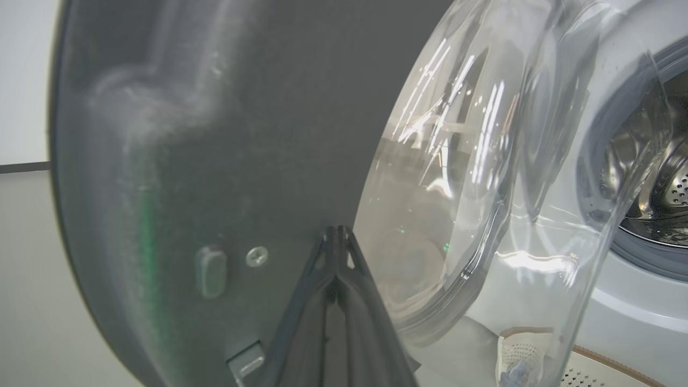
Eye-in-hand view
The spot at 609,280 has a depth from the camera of 38.6 centimetres.
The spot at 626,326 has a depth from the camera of 38.8 centimetres.
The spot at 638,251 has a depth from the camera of 35.5 centimetres.
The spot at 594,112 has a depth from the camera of 30.7 centimetres.
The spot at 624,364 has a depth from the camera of 39.9 centimetres.
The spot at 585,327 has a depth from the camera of 42.4 centimetres.
